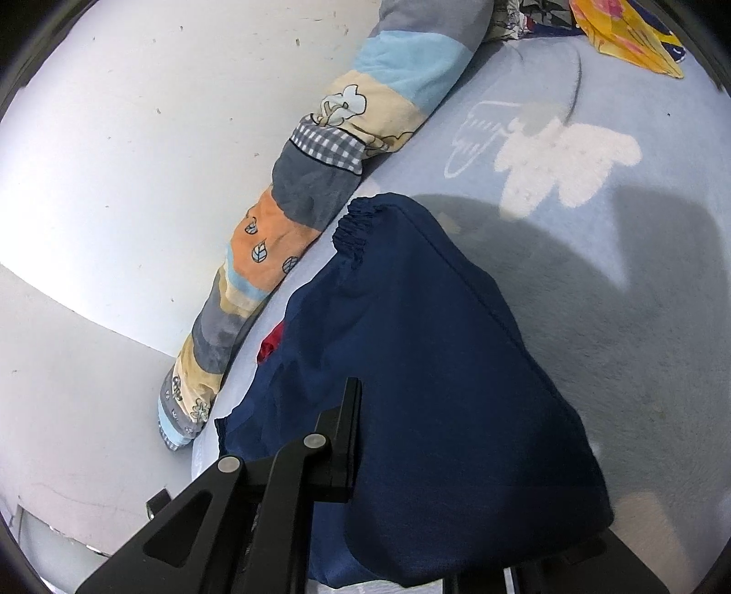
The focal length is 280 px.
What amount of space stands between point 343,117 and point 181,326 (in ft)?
3.873

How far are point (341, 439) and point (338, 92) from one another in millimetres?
483

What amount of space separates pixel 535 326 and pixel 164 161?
1.105 metres

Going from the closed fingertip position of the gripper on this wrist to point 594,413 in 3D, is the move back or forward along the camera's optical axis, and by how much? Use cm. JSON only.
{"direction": "back", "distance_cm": 3.9}

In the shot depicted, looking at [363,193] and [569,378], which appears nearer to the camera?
[569,378]

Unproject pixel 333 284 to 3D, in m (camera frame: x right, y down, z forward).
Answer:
(-0.042, -0.025, 0.297)

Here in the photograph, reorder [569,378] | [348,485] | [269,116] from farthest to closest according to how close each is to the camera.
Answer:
[269,116], [569,378], [348,485]

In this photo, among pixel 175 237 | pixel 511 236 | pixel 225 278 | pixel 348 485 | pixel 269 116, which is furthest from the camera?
pixel 175 237

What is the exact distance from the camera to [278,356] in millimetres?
367

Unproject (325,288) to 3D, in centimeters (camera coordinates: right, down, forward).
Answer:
(-5.0, -2.1, 30.0)

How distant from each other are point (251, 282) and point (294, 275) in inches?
3.68

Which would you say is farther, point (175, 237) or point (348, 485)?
point (175, 237)

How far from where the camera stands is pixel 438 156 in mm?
280

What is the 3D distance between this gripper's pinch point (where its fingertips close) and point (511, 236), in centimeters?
12.8

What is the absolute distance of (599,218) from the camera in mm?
117

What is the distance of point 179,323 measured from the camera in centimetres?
108.4

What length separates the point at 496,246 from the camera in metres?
0.174

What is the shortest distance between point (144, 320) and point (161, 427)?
0.517 meters

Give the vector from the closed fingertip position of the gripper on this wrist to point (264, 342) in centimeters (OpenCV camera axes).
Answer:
(-16.8, 1.7, 28.4)

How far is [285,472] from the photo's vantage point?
0.064 m

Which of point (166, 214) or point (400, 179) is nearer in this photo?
point (400, 179)

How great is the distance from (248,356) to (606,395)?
0.595 m

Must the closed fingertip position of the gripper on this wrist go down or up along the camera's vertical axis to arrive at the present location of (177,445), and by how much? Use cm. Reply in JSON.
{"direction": "down", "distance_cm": 48.3}

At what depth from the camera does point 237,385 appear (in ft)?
1.802

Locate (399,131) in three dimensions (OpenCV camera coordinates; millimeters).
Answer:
(38, -258, 357)

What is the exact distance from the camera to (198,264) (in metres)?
0.960

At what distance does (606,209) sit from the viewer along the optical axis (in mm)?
114
